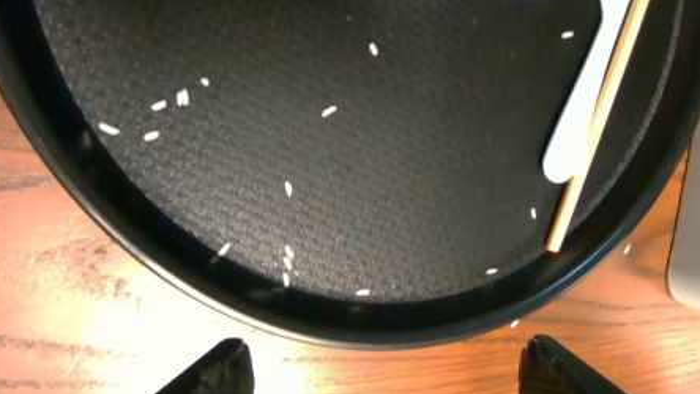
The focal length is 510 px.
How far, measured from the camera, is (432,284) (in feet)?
0.861

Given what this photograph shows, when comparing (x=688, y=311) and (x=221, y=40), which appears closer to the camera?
(x=221, y=40)

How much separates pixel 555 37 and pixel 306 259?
172 millimetres

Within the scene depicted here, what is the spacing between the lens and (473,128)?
0.832ft

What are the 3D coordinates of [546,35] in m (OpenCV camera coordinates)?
(0.102, -0.084, 0.257)

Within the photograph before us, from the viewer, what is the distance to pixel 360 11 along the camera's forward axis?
0.733 ft

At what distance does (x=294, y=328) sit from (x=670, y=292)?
10.45 inches

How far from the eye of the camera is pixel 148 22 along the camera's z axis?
198 mm

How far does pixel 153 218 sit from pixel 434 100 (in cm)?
13.5

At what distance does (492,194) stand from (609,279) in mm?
115

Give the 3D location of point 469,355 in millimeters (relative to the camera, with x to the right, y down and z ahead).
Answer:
(67, 89, 287)

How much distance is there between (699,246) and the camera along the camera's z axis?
309 millimetres

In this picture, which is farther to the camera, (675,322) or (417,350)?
(675,322)

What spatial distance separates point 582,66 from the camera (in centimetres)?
26.8

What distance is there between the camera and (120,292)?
21.8 centimetres

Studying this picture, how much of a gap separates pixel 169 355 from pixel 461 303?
0.141m

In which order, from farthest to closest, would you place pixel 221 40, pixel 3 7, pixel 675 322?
pixel 675 322 → pixel 221 40 → pixel 3 7

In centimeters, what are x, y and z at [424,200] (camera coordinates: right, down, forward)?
(3.7, 0.2, 25.2)

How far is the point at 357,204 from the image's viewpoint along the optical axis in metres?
0.240

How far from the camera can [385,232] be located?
0.248 meters

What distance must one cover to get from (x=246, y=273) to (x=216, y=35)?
10.1cm

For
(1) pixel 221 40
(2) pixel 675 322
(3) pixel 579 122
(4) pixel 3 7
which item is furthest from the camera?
(2) pixel 675 322

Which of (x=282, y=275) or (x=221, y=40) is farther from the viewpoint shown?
(x=282, y=275)
